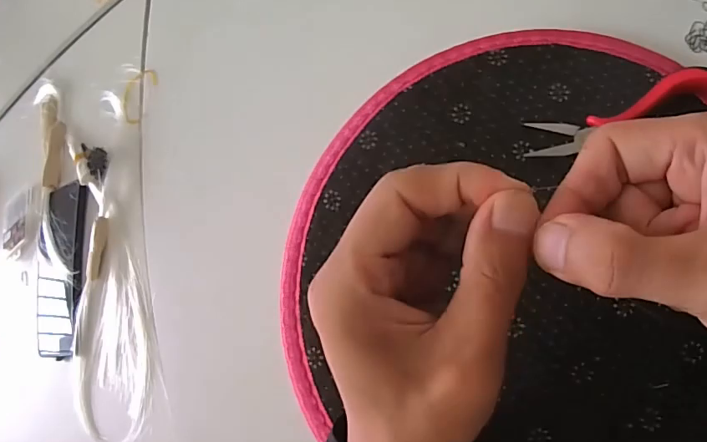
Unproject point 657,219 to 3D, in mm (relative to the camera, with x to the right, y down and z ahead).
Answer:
(96, -2, 143)

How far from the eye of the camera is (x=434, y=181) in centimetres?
16.5

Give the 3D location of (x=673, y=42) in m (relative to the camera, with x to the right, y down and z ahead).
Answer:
(0.185, -0.114, 0.252)

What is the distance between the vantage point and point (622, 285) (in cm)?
13.0

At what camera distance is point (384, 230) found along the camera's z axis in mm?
165

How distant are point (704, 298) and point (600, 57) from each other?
0.608 feet

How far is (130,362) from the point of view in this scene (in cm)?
37.4

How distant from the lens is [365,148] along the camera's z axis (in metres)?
0.31

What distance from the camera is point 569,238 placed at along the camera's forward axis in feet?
0.48

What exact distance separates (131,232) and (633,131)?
380 mm

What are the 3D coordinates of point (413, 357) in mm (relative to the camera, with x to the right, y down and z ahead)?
(20, 46, 166)

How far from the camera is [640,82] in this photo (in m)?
0.24

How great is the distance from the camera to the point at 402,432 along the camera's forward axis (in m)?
0.17

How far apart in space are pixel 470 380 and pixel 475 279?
0.03 metres

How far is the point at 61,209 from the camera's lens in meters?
0.45
